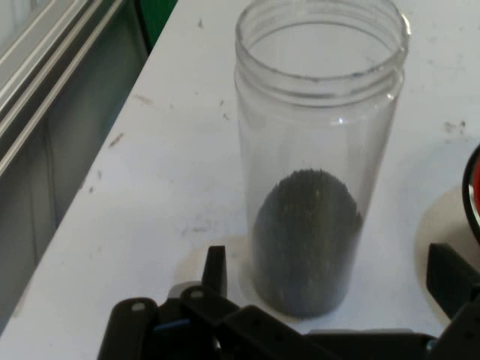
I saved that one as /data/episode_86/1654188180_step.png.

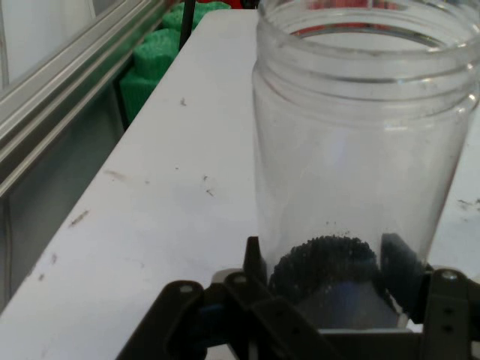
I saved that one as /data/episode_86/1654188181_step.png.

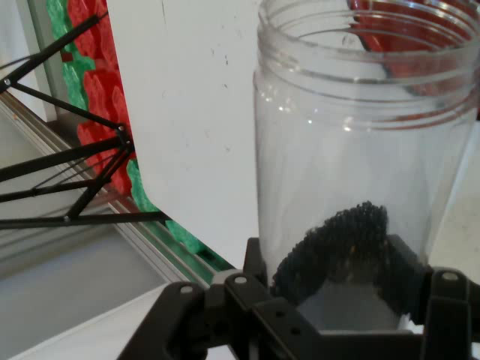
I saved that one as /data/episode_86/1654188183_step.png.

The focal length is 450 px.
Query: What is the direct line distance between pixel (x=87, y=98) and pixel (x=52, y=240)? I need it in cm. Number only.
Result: 33.0
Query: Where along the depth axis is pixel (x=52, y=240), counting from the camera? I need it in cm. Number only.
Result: 103.3
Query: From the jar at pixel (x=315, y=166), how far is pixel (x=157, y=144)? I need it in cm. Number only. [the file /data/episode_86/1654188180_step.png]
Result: 23.2
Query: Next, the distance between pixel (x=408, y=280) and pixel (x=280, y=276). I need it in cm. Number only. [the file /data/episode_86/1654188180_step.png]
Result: 9.4
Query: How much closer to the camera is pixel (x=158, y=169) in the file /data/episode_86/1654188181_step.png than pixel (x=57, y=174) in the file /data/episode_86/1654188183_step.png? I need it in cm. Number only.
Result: 88.7
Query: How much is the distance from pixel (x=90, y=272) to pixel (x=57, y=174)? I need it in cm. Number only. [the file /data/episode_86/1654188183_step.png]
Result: 43.9
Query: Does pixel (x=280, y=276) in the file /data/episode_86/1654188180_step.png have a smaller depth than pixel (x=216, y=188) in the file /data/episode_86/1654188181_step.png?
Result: yes
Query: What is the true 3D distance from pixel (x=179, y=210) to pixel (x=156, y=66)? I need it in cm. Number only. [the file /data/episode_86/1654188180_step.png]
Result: 18.9
